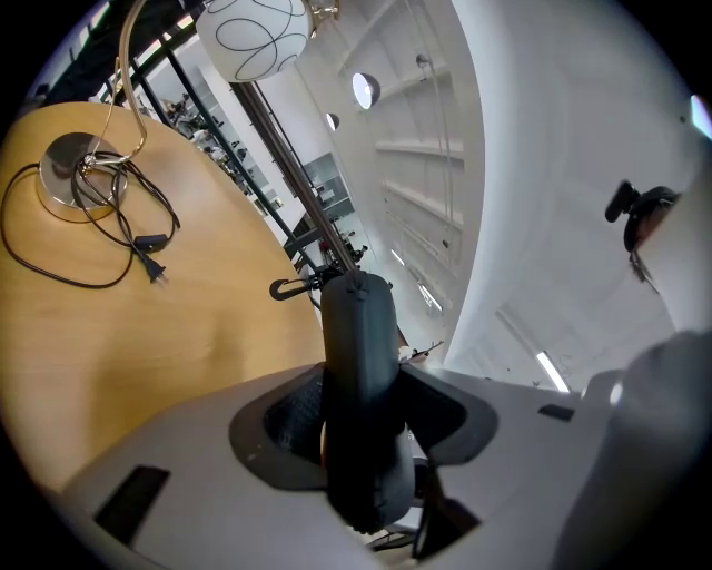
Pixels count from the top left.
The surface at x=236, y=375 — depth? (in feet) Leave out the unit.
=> 0.8
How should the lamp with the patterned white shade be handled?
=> Gently, holding it by the base
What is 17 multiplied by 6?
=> 102
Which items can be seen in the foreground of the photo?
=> Table, lamp, power cord with plug, black case, gripper
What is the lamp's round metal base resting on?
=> The base is resting on the light wooden table.
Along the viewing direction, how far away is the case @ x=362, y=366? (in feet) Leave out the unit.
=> 0.3
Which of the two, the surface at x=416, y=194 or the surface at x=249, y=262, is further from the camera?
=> surface at x=416, y=194
